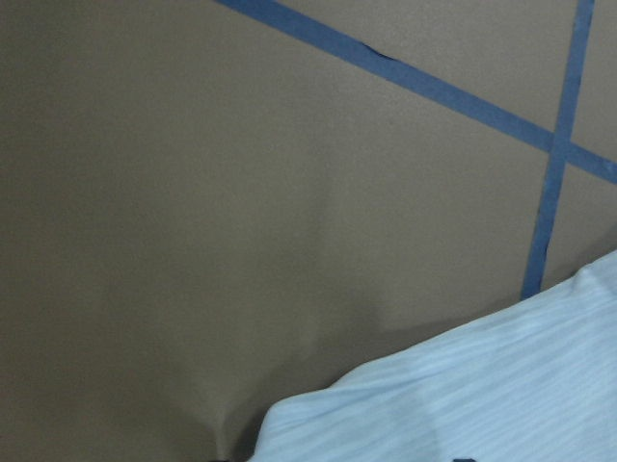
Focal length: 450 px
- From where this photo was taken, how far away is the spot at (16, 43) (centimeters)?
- 13.6 cm
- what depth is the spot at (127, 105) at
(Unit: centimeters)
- 14.5 cm
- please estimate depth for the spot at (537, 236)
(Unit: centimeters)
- 19.5 cm
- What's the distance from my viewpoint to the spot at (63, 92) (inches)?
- 5.5 in
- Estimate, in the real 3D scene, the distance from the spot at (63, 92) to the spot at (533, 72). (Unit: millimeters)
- 188 mm
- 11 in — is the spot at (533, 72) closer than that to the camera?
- yes
